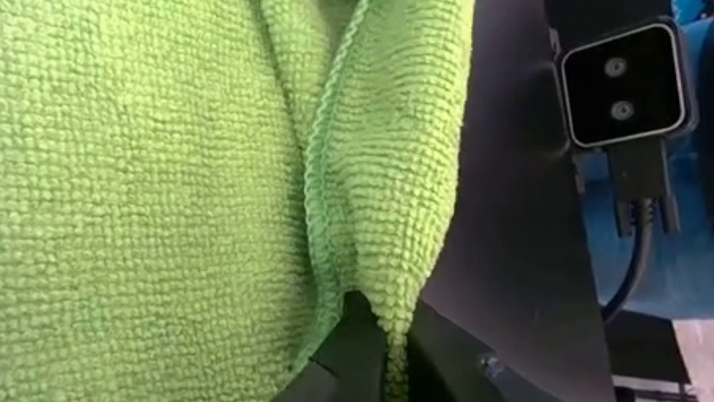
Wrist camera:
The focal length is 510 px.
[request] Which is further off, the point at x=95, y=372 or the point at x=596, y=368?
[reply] The point at x=596, y=368
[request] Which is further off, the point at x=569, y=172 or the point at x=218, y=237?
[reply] The point at x=569, y=172
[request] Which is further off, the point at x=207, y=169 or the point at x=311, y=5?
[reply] The point at x=311, y=5
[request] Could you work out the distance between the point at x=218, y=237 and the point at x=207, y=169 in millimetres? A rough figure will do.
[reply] 14 millimetres
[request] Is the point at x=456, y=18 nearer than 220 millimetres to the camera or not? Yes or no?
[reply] Yes
